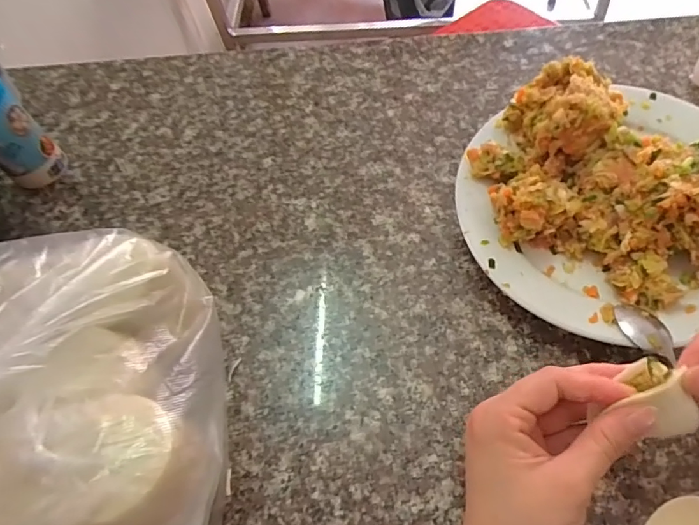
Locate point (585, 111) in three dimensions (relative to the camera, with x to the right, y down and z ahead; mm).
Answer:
(166, -105, 326)

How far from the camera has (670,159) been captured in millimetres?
318

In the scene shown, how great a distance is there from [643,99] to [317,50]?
331 millimetres

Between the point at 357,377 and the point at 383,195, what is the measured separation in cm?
16.3

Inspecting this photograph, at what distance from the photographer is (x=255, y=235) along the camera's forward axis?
16.55 inches

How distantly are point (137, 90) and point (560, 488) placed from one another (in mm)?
534

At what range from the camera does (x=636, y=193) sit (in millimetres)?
316

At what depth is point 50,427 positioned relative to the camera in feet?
0.863

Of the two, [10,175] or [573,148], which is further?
[10,175]

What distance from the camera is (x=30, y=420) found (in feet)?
0.867

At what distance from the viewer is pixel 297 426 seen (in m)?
0.330

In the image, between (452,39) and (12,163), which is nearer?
(12,163)

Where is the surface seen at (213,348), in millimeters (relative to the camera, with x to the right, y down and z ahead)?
(-88, 58, 337)

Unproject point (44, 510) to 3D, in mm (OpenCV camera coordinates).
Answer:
(-139, 115, 242)

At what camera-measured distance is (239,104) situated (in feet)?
1.676

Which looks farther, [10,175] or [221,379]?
[10,175]

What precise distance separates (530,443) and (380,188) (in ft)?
0.857

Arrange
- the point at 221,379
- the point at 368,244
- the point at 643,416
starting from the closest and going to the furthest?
the point at 643,416 → the point at 221,379 → the point at 368,244

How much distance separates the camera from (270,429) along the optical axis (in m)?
0.332

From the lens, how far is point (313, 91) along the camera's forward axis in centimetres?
50.7

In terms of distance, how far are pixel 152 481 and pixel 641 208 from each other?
0.337 metres

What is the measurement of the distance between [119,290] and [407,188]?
23.4cm

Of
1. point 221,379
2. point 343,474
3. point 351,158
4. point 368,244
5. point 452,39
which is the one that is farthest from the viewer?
point 452,39
